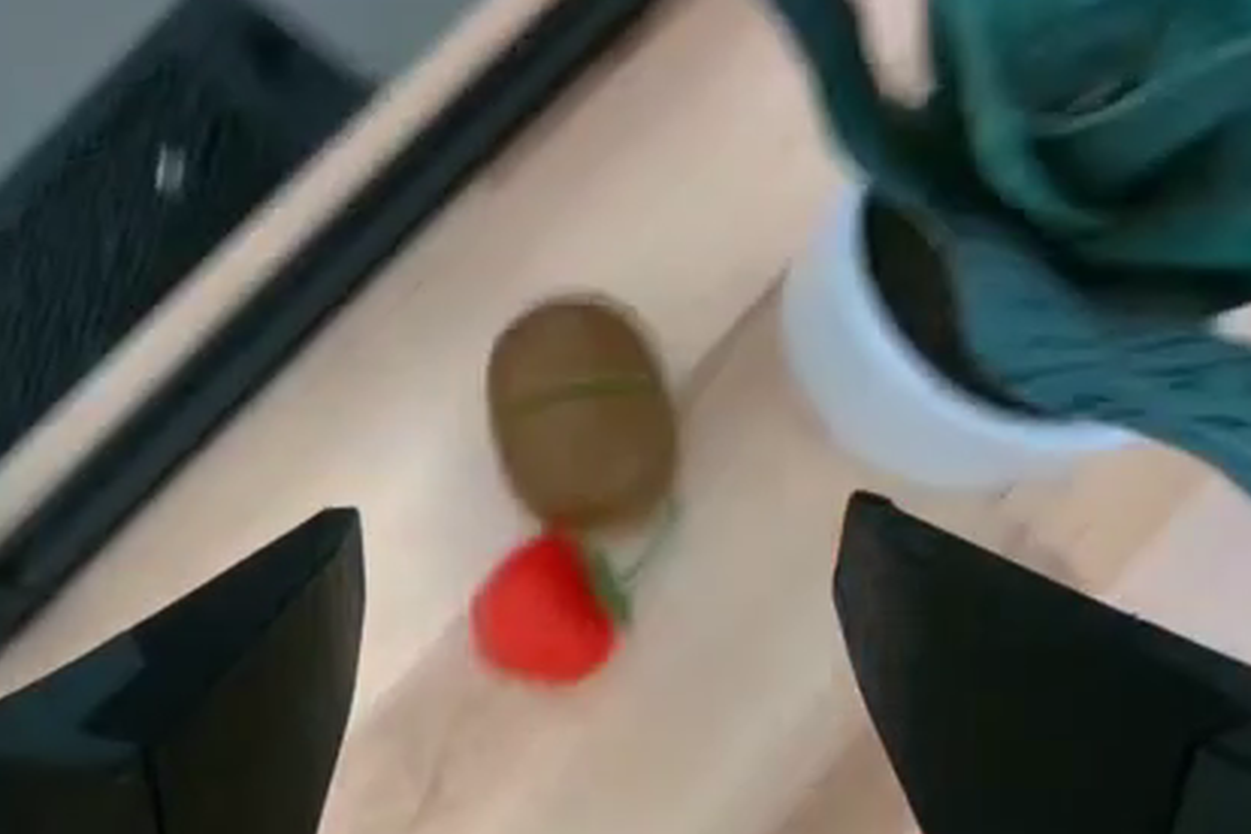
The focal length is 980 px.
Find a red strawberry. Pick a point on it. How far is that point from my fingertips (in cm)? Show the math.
Where the fingertips would meet: pixel (593, 546), depth ≈ 11.0 cm
Red strawberry: pixel (551, 614), depth ≈ 25.6 cm
Ahead = object depth - fingertip depth = 25.6 - 11.0 = 14.6 cm
Right of the fingertips ≈ 0.3 cm
Down from the fingertips ≈ 4.4 cm
Distance = √(ahead² + right² + down²) = √(14.6² + 0.3² + 4.4²) = 15.3 cm
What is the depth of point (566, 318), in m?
0.27
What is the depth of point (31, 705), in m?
0.06
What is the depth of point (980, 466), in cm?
26.0
